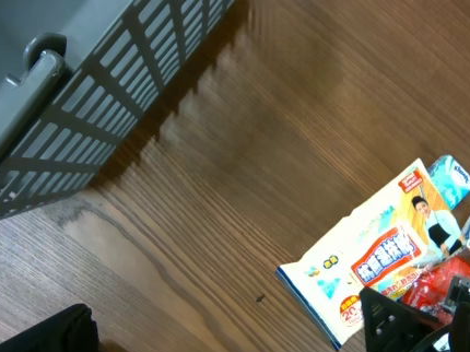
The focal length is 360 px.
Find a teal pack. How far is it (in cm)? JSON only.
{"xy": [451, 179], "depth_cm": 44.2}
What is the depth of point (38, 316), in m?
0.415
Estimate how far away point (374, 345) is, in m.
0.371
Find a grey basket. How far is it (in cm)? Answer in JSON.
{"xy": [24, 162], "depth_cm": 21.2}
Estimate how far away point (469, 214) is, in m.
0.480
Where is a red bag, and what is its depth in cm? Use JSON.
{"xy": [427, 293], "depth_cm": 44.1}
